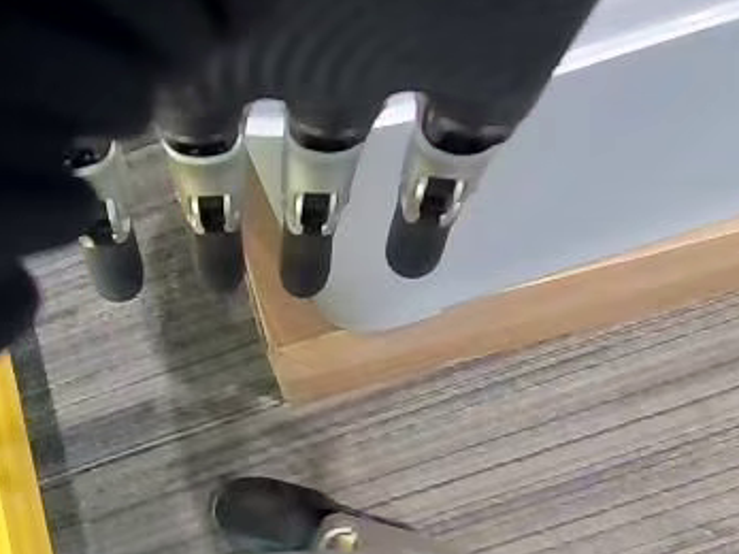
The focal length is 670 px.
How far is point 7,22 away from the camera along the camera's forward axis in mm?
60

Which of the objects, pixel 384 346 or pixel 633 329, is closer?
pixel 384 346

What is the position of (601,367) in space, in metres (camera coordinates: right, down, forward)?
(0.219, 0.091, 0.709)

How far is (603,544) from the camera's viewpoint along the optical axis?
2.135 ft

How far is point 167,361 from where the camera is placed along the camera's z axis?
25.91 inches

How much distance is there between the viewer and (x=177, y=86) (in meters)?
0.086

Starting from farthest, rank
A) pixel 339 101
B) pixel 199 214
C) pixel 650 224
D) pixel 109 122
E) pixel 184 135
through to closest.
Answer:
pixel 650 224 > pixel 199 214 > pixel 184 135 > pixel 339 101 > pixel 109 122

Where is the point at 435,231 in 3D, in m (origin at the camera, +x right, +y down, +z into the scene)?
(0.017, -0.012, 0.194)

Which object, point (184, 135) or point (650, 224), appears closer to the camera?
point (184, 135)

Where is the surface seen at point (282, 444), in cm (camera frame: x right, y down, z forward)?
(-8.3, 16.6, 64.8)

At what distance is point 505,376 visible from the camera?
0.696m

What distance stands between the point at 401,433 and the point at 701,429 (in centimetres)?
27.5

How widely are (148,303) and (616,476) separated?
484 mm

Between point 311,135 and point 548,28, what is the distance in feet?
0.216

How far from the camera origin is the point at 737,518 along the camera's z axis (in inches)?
26.48

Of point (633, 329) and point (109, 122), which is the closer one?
point (109, 122)

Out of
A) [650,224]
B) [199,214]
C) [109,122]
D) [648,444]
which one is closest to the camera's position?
[109,122]

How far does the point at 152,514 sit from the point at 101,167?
55.5 centimetres

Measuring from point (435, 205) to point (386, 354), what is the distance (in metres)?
0.409

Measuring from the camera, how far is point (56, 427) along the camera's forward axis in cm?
62.1

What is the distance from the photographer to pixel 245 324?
68.1 centimetres

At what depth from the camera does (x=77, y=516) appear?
1.958 feet

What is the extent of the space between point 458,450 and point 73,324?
411 mm
